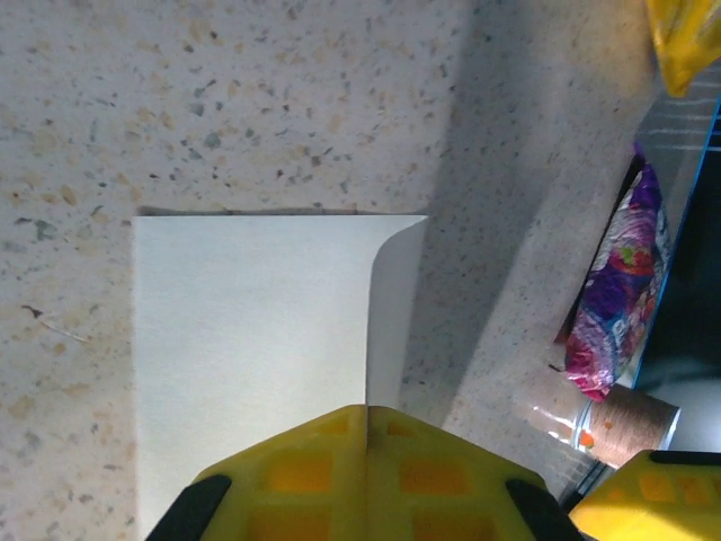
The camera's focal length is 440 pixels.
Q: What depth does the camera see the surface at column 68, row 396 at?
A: About 88mm.
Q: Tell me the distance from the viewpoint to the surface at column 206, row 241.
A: About 100mm.
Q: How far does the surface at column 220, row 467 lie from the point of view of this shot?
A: About 67mm.
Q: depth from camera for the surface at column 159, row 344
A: About 98mm.
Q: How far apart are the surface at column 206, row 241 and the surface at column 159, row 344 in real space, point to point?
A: About 25mm.
